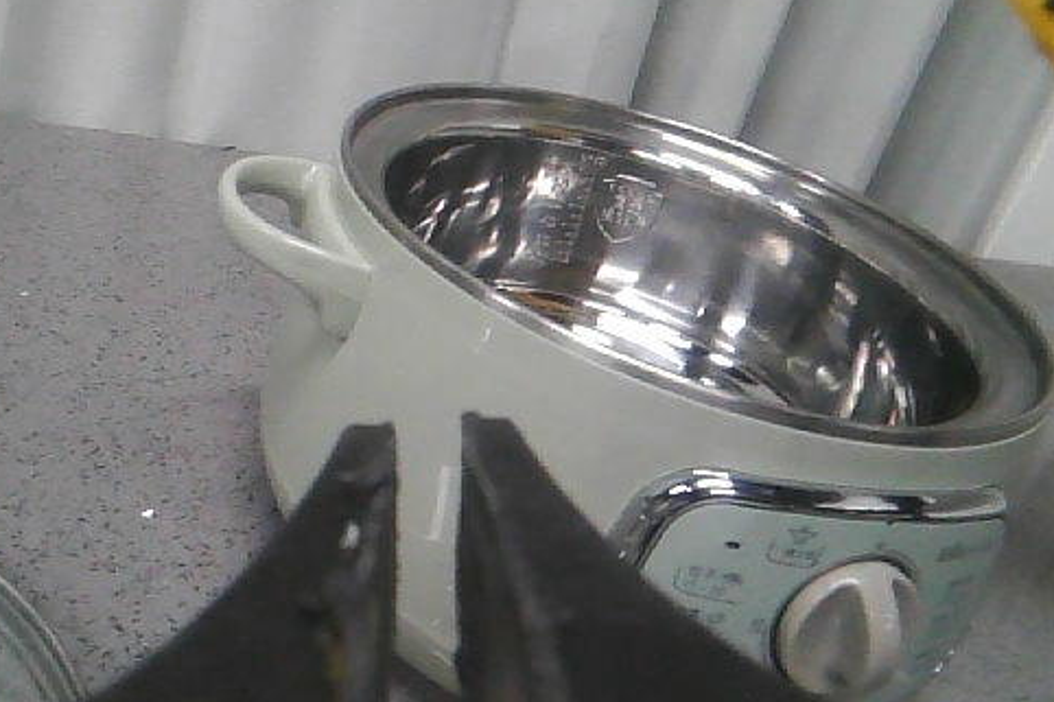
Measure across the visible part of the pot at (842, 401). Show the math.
Real span ≈ 23.1 cm
Edge pixels: (270, 371), (1042, 424)
Span in the image = √((1042 - 270)² + (424 - 371)²) = 774 px
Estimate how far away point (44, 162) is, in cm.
59.1
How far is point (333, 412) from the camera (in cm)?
32.1
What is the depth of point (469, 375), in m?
0.284
